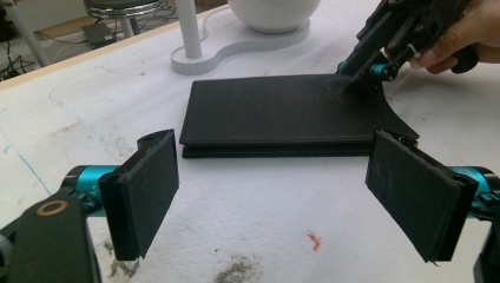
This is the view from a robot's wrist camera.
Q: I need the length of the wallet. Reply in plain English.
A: Somewhere around 18.4 centimetres.
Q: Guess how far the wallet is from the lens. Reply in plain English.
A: Roughly 22.2 centimetres from the viewpoint.
